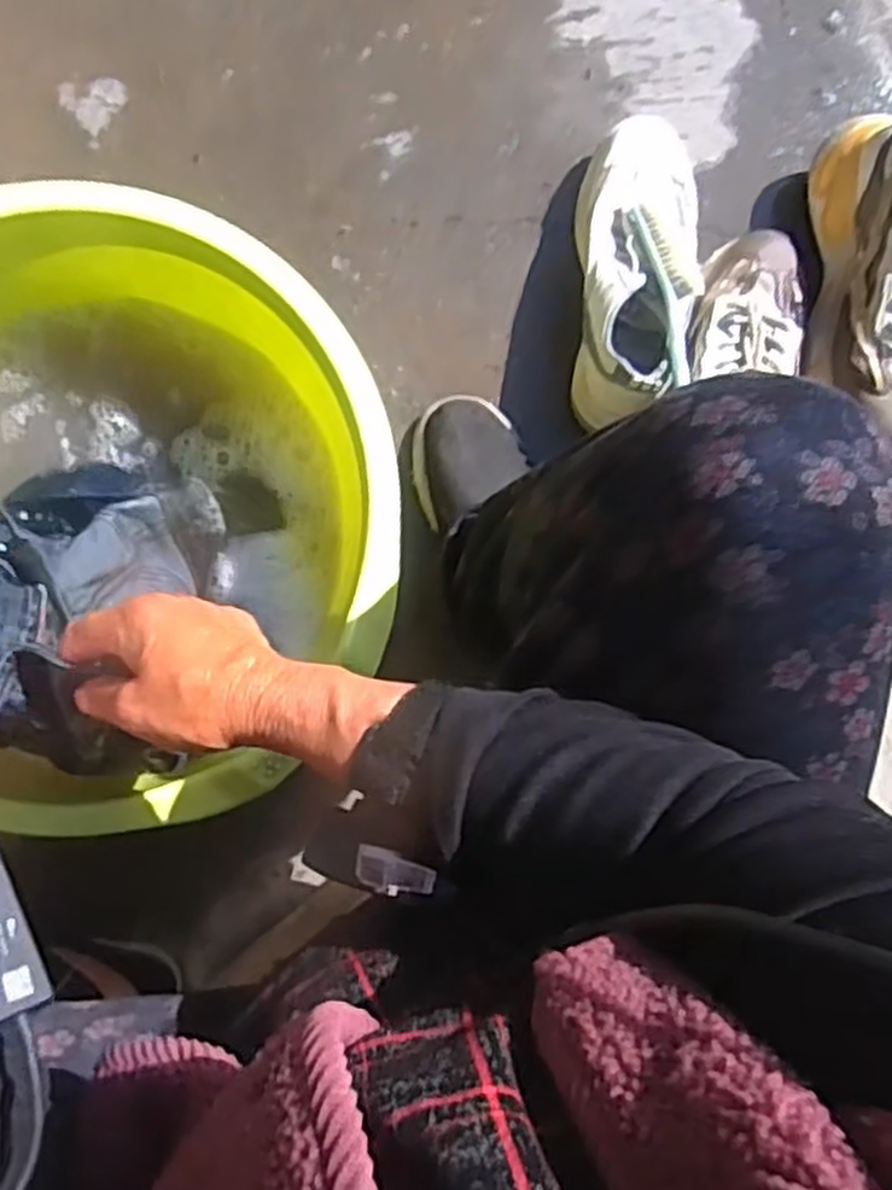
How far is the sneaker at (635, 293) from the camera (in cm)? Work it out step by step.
Edge pixels: (641, 115), (635, 413)
True size across the line of sight ≈ 24.7 cm
Size in the image = √((641 − 635)² + (413 − 115)²) = 298 px
Focal length ≈ 880 px
Depth = focal length × true size ÷ size in the image = 880 × 24.7 ÷ 298 = 72.9 cm
